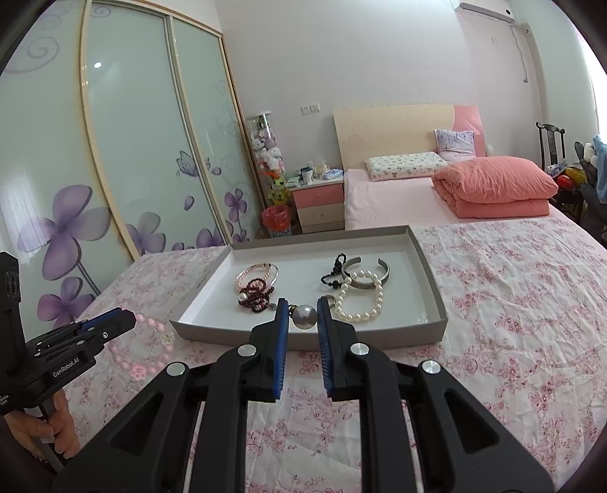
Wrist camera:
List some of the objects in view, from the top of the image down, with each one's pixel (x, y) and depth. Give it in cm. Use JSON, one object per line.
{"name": "white patterned pillow", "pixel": [453, 146], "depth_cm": 163.2}
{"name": "white patterned pillow", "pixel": [423, 164], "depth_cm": 155.4}
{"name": "pink white nightstand", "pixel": [320, 204], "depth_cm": 201.1}
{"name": "red trash bin", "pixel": [276, 219], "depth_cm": 202.3}
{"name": "black bead bracelet", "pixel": [341, 259], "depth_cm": 36.2}
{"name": "silver cuff bracelet", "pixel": [370, 285], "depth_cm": 28.7}
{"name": "white pearl bracelet", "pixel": [376, 311], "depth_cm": 25.2}
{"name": "gray white tray", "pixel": [413, 313], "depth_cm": 23.9}
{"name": "pink bead bracelet", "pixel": [138, 371], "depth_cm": 22.8}

